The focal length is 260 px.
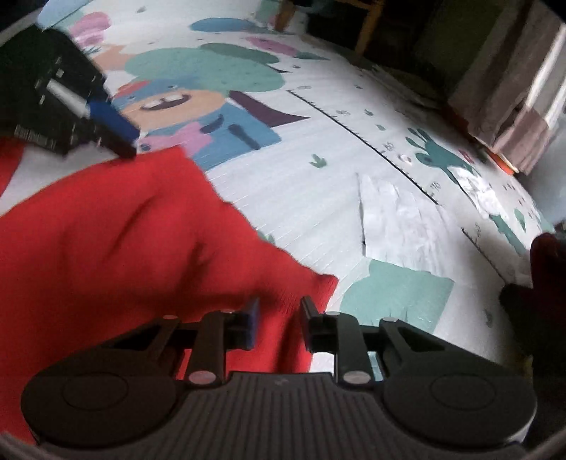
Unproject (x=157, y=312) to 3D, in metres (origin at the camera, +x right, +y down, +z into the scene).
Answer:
(-0.083, 0.049, 0.158)

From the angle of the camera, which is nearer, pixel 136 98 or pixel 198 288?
pixel 198 288

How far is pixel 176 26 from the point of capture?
57.4 cm

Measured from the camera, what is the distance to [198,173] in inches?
8.97

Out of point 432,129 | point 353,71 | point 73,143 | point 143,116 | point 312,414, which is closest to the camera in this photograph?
point 312,414

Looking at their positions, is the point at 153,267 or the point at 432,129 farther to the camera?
the point at 432,129

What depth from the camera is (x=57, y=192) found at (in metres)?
0.174

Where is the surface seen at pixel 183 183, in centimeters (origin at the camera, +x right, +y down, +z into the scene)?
(-8.6, -4.9, 21.7)

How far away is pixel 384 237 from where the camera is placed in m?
0.261

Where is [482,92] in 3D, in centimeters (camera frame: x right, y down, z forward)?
(54.1, -39.3, 46.0)

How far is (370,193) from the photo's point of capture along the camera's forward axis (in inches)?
11.71

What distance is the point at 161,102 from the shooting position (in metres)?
0.312

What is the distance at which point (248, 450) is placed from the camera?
35 mm

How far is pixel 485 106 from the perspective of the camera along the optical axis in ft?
1.139

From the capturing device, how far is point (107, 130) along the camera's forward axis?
0.170m

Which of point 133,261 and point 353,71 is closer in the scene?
point 133,261

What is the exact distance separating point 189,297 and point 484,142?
525mm

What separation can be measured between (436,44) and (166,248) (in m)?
1.299

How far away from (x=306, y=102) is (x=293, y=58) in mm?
297

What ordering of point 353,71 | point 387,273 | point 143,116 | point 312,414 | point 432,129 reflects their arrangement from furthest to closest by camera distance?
point 353,71 > point 432,129 > point 143,116 > point 387,273 > point 312,414

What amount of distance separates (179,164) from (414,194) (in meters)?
0.300

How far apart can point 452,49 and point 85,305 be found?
1.358 meters

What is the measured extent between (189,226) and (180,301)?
0.199 ft
